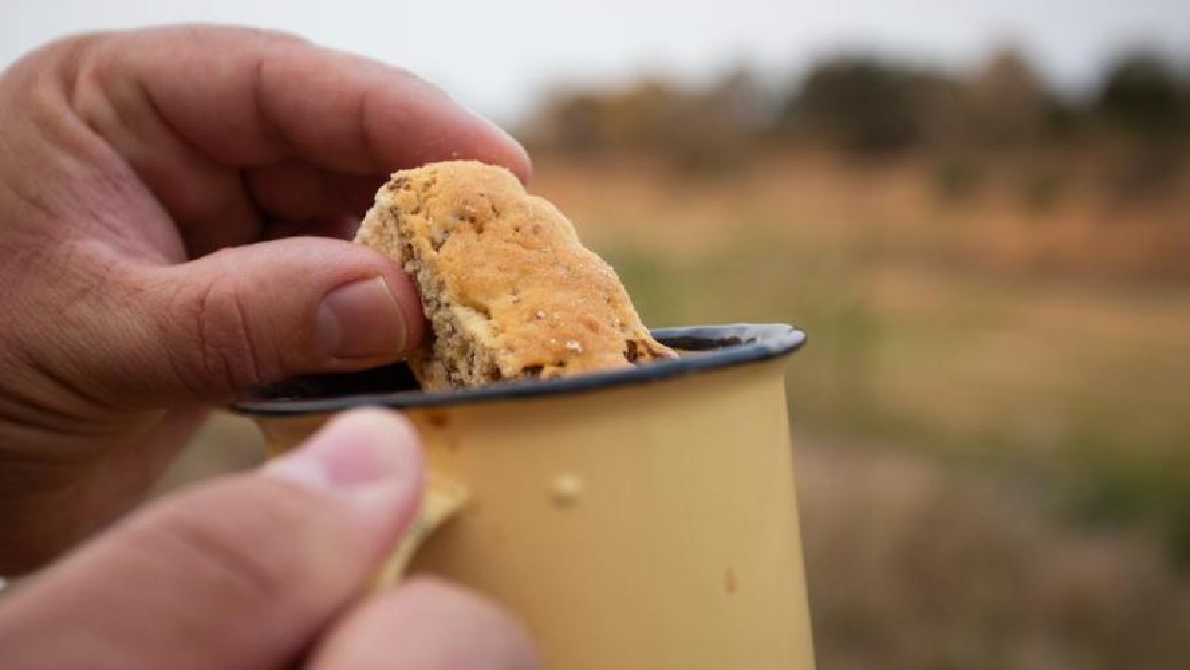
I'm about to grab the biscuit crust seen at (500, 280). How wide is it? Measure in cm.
~4 cm

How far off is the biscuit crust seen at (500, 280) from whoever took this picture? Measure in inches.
~10 in

